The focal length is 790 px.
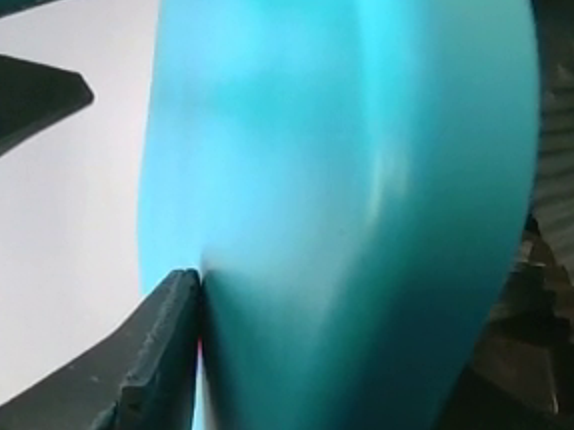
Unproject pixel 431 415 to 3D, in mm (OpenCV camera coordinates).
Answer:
(14, 19, 75)

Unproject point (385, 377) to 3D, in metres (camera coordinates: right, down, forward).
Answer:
(0.009, 0.014, 0.070)

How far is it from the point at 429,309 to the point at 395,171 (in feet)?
0.040

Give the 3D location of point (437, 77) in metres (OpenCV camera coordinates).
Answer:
(0.011, -0.011, 0.060)

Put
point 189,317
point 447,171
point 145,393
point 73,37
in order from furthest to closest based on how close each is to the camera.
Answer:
point 73,37 > point 189,317 > point 145,393 > point 447,171

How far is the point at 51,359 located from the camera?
19.10 inches

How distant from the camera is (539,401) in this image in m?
0.191

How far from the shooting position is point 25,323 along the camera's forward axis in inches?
18.57

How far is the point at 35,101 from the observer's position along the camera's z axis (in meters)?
0.287

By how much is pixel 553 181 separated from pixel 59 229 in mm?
346

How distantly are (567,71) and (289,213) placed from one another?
0.358 feet

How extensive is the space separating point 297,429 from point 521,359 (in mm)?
131

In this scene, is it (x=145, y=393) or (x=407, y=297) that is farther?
(x=145, y=393)

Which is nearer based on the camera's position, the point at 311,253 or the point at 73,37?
the point at 311,253

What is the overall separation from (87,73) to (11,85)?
15.7 centimetres

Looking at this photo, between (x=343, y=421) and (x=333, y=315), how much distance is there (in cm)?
1.1

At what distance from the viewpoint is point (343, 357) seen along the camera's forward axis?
0.070 meters

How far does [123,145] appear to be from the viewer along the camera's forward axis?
46.1 cm

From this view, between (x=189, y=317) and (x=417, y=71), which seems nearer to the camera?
(x=417, y=71)

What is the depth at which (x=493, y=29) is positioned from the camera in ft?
0.199

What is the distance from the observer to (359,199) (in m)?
0.064

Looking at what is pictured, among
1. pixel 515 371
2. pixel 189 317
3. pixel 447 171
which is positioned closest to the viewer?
pixel 447 171

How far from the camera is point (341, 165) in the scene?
0.069 meters
